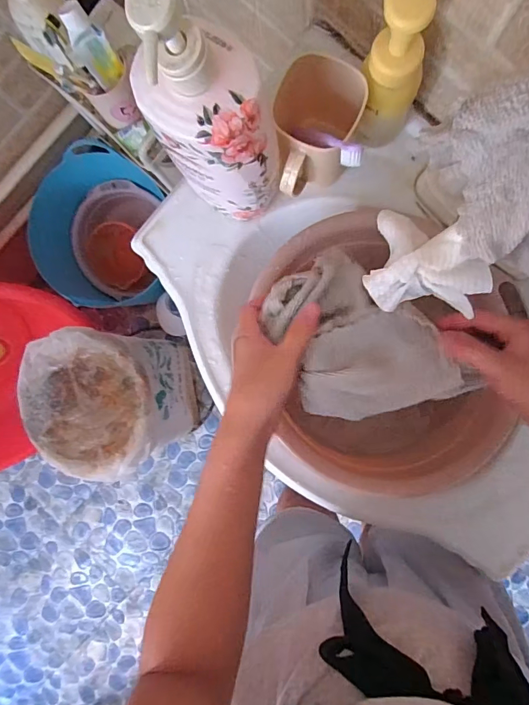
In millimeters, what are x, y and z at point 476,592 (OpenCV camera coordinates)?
(238, 269, 463)

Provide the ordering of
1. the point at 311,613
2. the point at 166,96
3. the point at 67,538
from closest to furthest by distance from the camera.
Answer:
the point at 166,96 < the point at 311,613 < the point at 67,538

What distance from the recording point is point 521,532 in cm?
47.4

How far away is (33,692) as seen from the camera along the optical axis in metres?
1.349

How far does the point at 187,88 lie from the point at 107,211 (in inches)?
38.30

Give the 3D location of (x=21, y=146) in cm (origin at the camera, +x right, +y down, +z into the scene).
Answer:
(-53.8, -45.6, 94.3)

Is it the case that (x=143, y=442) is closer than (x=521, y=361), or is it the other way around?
(x=521, y=361)

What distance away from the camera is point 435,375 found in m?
0.346

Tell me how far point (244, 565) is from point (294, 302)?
22.2cm

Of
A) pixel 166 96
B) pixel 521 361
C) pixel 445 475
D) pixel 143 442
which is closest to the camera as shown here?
pixel 166 96

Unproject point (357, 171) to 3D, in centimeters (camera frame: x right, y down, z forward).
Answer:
(11.1, -21.5, 49.6)

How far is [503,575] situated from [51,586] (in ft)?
4.422

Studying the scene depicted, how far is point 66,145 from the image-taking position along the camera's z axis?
998mm

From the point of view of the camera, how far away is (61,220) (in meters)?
1.110

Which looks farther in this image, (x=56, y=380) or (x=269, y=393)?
(x=56, y=380)

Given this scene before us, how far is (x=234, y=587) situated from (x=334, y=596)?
0.117 meters

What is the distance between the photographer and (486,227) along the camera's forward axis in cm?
23.0

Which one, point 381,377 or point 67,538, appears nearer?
point 381,377

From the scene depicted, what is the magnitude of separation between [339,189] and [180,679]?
50.1 cm

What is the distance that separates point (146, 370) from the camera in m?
0.881

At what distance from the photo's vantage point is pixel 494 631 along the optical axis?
0.357 m

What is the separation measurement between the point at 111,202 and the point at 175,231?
2.459ft

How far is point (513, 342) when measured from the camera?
327 mm
